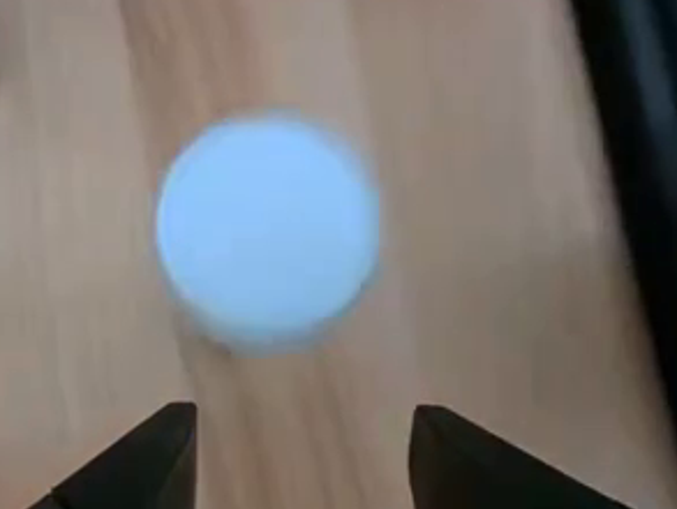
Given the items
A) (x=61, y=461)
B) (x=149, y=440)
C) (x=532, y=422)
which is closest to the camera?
(x=149, y=440)

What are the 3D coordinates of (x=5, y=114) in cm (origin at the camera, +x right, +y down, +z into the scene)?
(-6.8, -2.9, 14.7)

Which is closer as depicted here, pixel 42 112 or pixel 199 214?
pixel 199 214

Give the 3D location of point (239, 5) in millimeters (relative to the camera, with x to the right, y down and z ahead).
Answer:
(-22, -52, 162)

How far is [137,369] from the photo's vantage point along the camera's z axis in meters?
0.143

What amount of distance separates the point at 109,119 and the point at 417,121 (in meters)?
0.064

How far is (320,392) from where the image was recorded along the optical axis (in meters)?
0.149

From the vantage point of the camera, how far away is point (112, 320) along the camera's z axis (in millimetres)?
143

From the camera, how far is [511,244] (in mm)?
163

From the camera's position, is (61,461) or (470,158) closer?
(61,461)

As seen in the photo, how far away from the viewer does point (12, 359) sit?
0.138 meters

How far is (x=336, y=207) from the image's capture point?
0.298 feet

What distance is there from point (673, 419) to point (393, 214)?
72 mm

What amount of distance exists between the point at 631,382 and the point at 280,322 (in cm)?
10.2

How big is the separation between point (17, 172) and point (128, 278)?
0.103ft

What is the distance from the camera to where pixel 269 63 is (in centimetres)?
16.0

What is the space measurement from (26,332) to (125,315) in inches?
0.78

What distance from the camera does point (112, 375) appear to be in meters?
0.141

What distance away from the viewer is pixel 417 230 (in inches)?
6.28

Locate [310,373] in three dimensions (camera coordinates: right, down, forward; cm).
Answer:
(-0.6, 2.4, 14.9)

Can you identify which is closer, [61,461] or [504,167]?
[61,461]

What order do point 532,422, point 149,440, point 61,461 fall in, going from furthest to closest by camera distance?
1. point 532,422
2. point 61,461
3. point 149,440

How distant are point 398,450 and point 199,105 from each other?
0.081 metres
